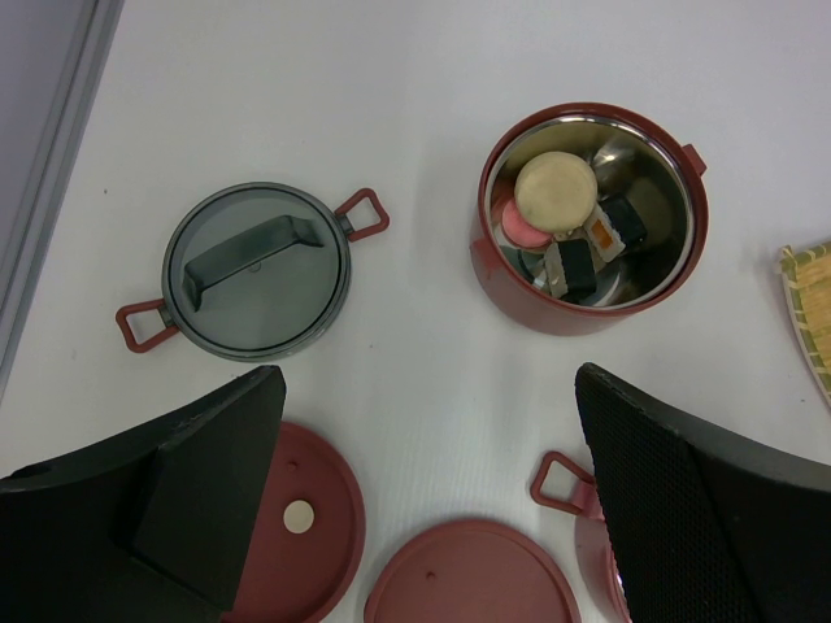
Ignoring left-right and up-down, how far ahead of the fingers along the tool axis is the handle at [148, 305]? Roughly is fine. Reply in plain English.
Answer:
Approx. 0.17 metres.
What's the spacing between the jaw tips and the grey steel lid? Roughly is fine. Reply in plain English.
Answer:
Around 0.27 metres, I'd say.
How far is the handle at [148, 305] laterally from where the fingertips are? Roughly is fine. Reply in plain English.
Answer:
My estimate is 0.21 metres to the left.
